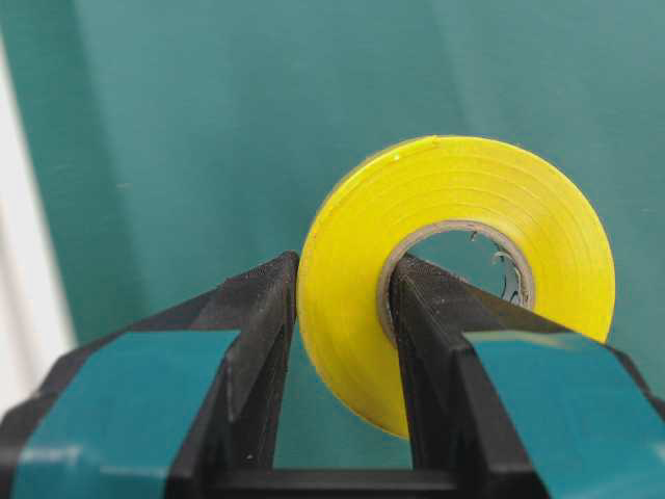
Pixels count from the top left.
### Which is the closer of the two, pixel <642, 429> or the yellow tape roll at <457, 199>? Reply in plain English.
The nearer one is pixel <642, 429>.

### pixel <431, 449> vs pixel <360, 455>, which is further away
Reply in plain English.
Pixel <360, 455> is farther.

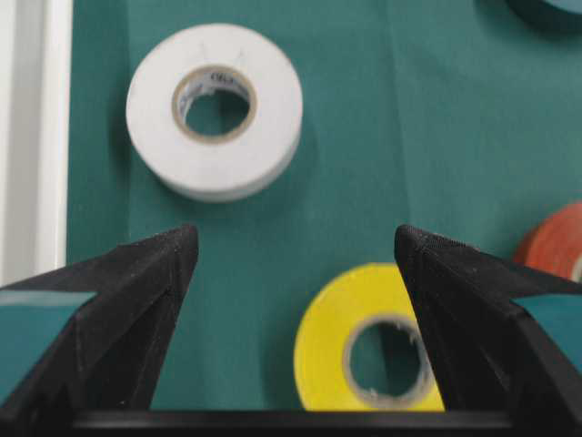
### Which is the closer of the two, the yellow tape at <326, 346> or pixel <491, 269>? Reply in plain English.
The nearer one is pixel <491, 269>.

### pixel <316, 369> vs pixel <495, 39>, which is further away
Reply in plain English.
Pixel <495, 39> is farther.

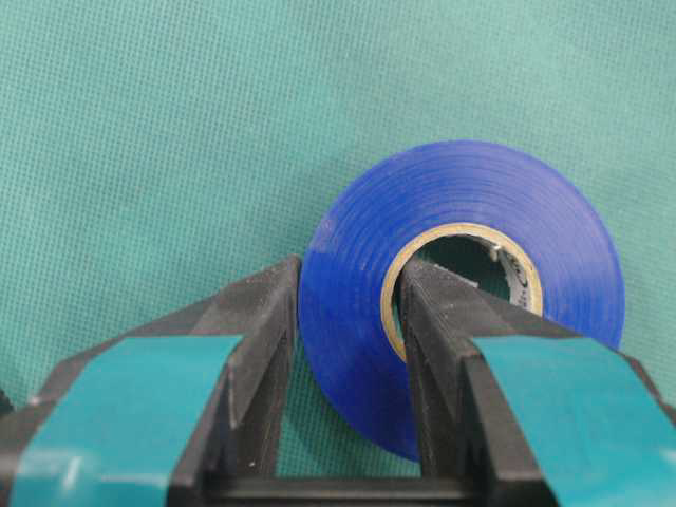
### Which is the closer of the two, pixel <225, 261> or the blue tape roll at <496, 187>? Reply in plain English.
The nearer one is the blue tape roll at <496, 187>.

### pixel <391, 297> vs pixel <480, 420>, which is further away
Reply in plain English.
Pixel <391, 297> is farther.

